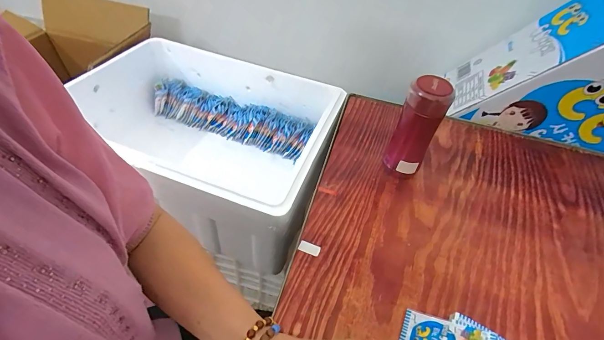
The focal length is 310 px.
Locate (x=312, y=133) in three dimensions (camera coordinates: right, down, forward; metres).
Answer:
(0.027, -0.096, 0.824)

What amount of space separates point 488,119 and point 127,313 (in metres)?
0.79

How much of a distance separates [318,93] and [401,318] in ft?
1.76

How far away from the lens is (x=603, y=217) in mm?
579

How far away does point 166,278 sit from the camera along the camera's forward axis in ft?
1.07

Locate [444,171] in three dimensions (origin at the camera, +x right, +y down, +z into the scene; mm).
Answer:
(283, 2, 623)

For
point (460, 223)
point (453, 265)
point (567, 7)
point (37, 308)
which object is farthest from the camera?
point (567, 7)

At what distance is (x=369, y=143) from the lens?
661mm

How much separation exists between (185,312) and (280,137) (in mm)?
582

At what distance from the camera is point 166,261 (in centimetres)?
33.0

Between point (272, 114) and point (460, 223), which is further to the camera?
point (272, 114)

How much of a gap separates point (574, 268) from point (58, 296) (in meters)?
0.66

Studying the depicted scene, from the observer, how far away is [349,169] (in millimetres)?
614

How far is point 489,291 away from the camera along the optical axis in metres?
0.46

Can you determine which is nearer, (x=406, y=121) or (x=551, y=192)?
(x=406, y=121)

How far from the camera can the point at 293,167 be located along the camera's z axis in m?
0.88

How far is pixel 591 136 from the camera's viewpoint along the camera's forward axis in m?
0.69

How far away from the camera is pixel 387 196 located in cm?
57.8

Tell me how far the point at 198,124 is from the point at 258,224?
50.2cm

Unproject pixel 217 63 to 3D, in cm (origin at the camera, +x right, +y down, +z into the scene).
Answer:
(-23.0, -28.8, 85.4)

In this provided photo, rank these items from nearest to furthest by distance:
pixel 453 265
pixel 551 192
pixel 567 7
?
pixel 453 265 < pixel 551 192 < pixel 567 7

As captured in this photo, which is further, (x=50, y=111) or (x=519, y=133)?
(x=519, y=133)

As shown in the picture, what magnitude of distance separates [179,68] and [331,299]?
29.90 inches
